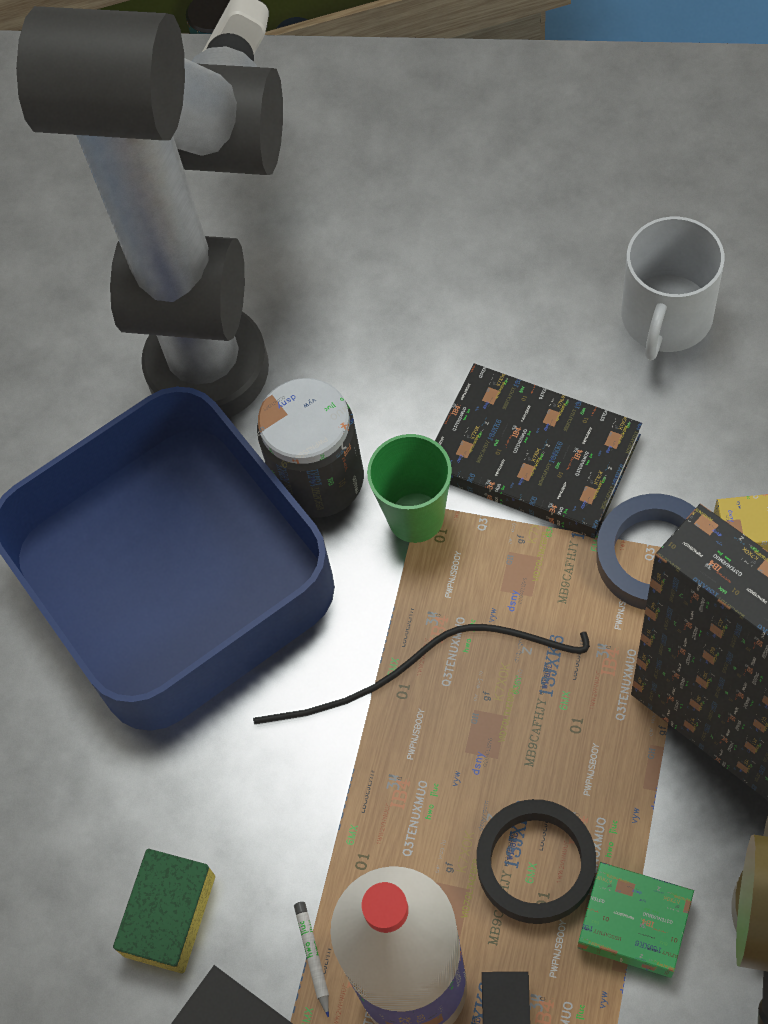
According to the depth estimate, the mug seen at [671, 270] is 1.62 m from the camera.
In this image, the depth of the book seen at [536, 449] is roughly 1.53 m.
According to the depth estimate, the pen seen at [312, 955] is 1.35 m from the camera.
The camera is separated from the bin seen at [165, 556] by 1.53 m.
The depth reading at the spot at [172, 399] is 1.53 m.
